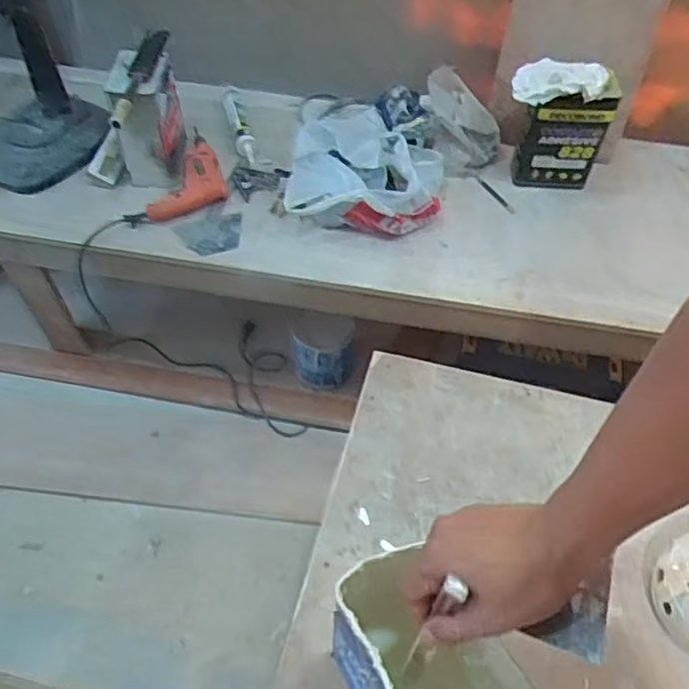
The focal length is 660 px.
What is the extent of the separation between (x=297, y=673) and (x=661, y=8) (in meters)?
1.415

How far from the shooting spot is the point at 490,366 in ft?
5.660

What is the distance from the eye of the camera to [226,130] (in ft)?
4.989

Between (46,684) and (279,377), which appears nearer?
(46,684)

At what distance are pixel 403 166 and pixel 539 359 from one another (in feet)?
2.053

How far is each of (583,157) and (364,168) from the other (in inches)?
18.60

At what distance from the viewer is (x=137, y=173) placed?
4.612 ft

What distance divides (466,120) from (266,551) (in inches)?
41.48

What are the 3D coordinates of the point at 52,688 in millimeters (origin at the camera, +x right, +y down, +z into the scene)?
(-584, 688, 1327)

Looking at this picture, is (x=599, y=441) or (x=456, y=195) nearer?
(x=599, y=441)

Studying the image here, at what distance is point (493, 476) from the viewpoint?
87.9 cm

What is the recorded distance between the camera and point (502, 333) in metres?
1.350

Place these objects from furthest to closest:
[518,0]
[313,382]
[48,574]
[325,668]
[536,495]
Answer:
[313,382]
[48,574]
[518,0]
[536,495]
[325,668]

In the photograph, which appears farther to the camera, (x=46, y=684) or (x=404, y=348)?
(x=404, y=348)

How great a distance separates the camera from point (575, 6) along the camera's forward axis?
1322 millimetres

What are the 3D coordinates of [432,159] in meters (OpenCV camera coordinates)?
(0.191, -0.400, 1.432)

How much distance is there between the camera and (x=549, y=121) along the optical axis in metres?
1.328

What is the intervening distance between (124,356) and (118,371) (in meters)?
0.042

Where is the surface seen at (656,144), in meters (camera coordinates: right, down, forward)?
(0.735, -0.471, 1.563)

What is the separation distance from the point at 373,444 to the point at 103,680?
34.72 inches

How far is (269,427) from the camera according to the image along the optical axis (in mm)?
1674

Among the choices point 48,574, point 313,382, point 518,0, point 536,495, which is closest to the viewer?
point 536,495

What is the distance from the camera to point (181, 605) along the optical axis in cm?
144.0
